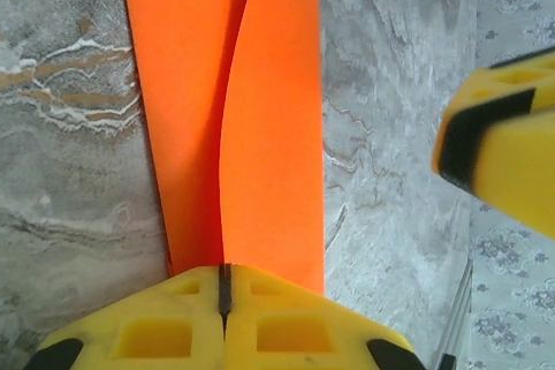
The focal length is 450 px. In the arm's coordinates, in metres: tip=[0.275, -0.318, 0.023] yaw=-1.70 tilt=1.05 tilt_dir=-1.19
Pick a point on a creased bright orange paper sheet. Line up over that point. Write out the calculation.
Creased bright orange paper sheet: pixel (226, 24)
Going straight down, the gripper lands at: (183, 282)
Offset right in the image ≈ 0.005 m
Offset up in the image ≈ 0.056 m
Image right, in the arm's axes = (cos(yaw), sin(yaw)) = (cos(-1.70), sin(-1.70)) = (-0.129, -0.992)
Image up, in the arm's axes = (-sin(yaw), cos(yaw)) = (0.992, -0.129)
Move = offset right · image right + offset up · image up = 0.005 · (-0.129, -0.992) + 0.056 · (0.992, -0.129) = (0.055, -0.012) m
Target = tip + move = (0.275, -0.318) + (0.055, -0.012) = (0.330, -0.330) m
Length of the move = √(0.055² + (-0.012)²) = 0.056 m
Lined up already (within 0.02 m)? 0.056 ≥ 0.02, so no
